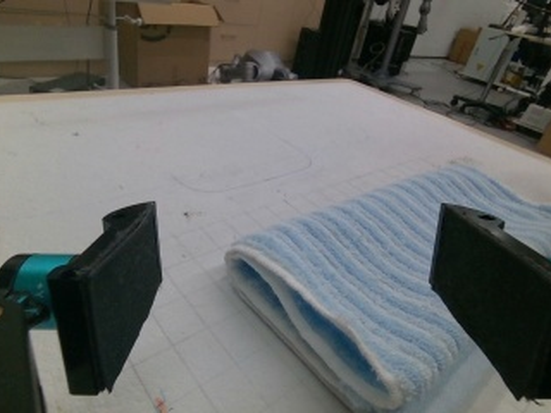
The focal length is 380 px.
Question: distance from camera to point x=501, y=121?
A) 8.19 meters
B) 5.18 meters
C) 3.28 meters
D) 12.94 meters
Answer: C) 3.28 meters

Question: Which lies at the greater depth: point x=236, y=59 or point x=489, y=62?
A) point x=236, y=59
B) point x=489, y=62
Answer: B) point x=489, y=62

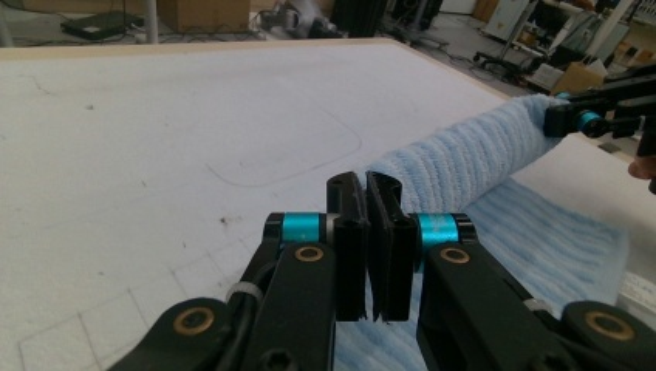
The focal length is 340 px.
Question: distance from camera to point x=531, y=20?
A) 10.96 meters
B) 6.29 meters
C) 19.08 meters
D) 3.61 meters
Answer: D) 3.61 meters

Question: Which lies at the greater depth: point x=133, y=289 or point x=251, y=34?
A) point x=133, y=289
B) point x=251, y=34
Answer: B) point x=251, y=34

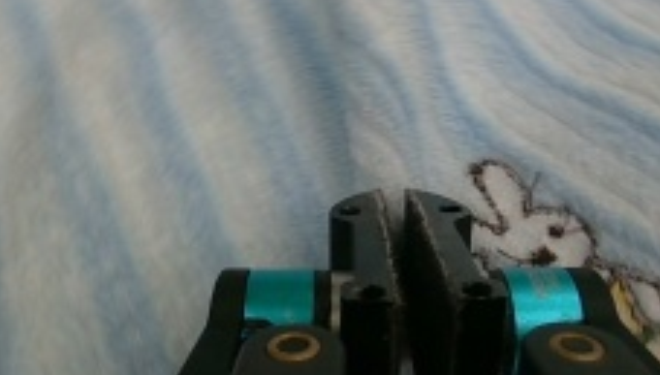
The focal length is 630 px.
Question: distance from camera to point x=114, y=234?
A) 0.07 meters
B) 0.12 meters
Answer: B) 0.12 meters

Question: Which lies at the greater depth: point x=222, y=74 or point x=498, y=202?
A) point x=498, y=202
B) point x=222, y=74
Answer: B) point x=222, y=74

